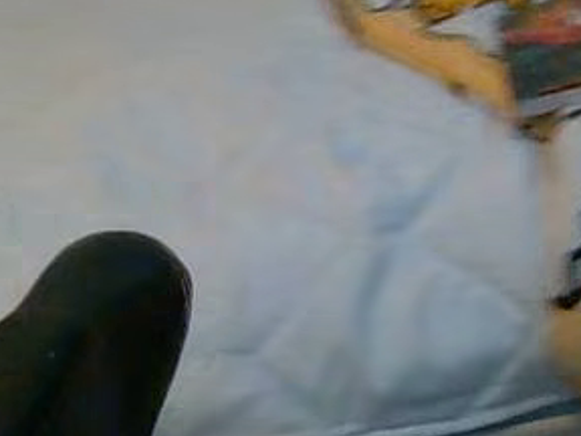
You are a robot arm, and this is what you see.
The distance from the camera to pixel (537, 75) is 20.5 inches.
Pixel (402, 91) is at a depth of 23.1 inches.
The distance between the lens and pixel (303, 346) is 16.9 inches.
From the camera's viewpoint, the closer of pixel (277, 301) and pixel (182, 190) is pixel (277, 301).
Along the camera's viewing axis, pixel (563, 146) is 18.1 inches out.
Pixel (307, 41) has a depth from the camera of 27.5 inches.
